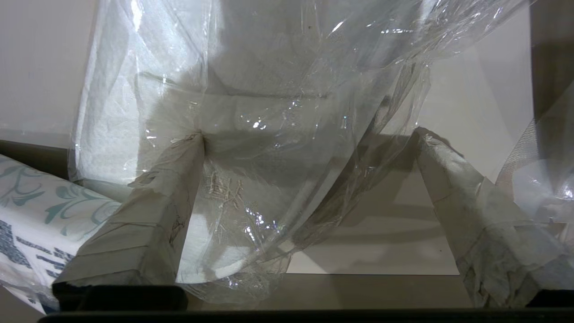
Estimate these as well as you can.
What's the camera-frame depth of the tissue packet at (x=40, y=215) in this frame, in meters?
0.132m
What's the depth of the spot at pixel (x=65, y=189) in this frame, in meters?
0.143m
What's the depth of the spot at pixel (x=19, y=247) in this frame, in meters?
0.135m
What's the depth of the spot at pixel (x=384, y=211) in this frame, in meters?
0.145m
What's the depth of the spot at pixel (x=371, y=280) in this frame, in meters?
0.165m
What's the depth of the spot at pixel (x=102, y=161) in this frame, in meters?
0.142m
